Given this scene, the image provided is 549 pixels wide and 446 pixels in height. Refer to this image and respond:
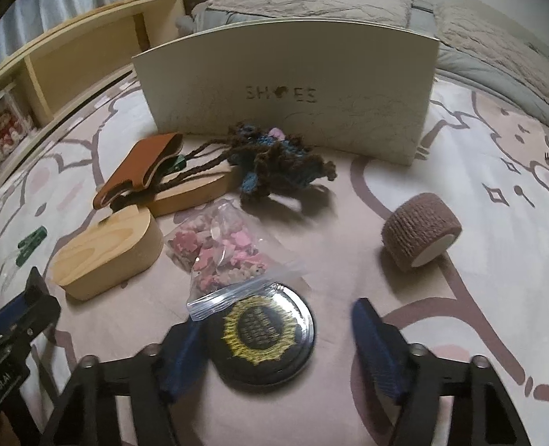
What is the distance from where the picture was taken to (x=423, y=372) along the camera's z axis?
5.5cm

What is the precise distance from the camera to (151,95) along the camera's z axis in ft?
0.745

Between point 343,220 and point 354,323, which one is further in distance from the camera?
point 343,220

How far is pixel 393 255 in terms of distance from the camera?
11.3cm

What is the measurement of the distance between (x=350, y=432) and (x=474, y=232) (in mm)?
149

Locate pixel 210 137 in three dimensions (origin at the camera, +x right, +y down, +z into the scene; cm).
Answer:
(-6.7, -8.9, 23.3)

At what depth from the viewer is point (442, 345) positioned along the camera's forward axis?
0.086m

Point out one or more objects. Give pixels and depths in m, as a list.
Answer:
- round black tin (263, 334): 0.088 m

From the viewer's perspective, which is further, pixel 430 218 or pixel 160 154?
pixel 160 154

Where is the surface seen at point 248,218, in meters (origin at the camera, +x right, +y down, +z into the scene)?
(-0.015, -0.003, 0.144)

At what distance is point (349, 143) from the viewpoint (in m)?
0.190

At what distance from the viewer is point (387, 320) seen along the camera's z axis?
10.1 centimetres

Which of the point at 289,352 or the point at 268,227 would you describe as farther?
the point at 268,227

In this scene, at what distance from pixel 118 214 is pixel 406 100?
219 mm

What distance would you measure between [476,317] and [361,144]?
157 millimetres

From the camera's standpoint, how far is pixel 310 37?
0.133 metres

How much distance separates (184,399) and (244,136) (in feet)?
0.508

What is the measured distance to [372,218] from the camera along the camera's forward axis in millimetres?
143
